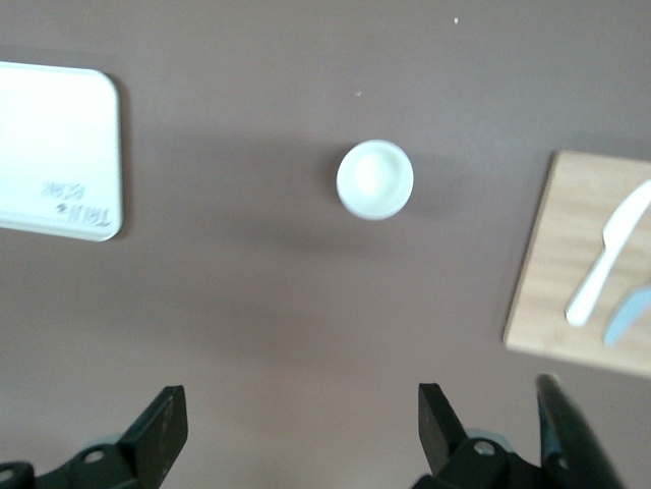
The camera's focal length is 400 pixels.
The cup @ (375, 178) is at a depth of 411 millimetres.
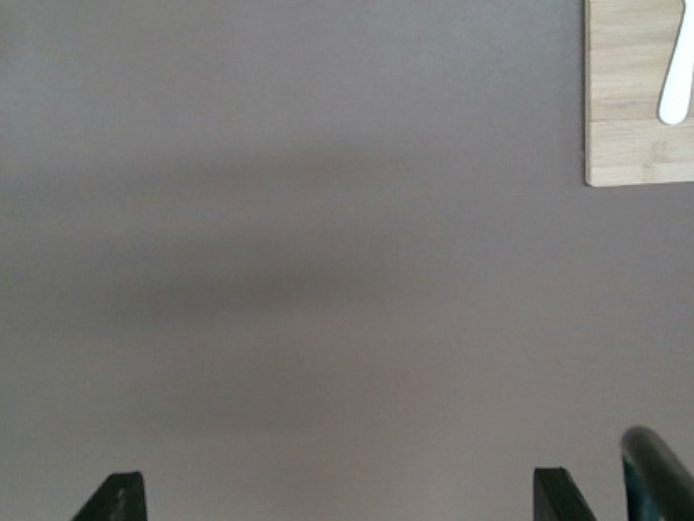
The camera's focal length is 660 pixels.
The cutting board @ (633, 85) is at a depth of 514 millimetres.
